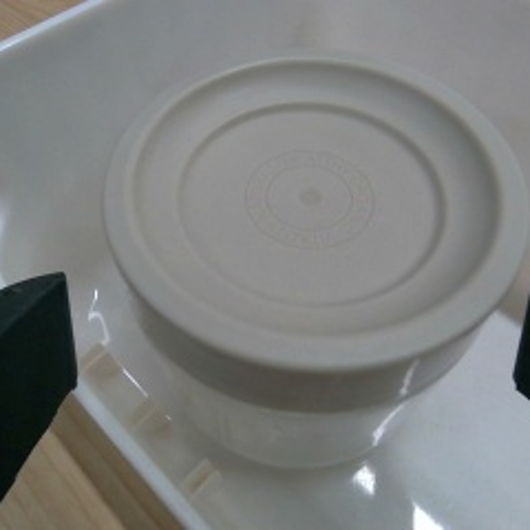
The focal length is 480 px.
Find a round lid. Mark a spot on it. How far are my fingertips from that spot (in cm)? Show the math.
Where the fingertips would meet: pixel (288, 292), depth ≈ 11.2 cm
Round lid: pixel (319, 208), depth ≈ 9.4 cm
Forward = object depth − fingertip depth = 9.4 − 11.2 = -1.8 cm
Right of the fingertips ≈ 0.5 cm
Down from the fingertips ≈ -1.8 cm
Total distance = √(forward² + right² + down²) = √((-1.8)² + 0.5² + (-1.8)²) = 2.6 cm
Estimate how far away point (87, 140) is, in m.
0.15
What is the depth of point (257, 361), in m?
0.07
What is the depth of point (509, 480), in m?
0.14
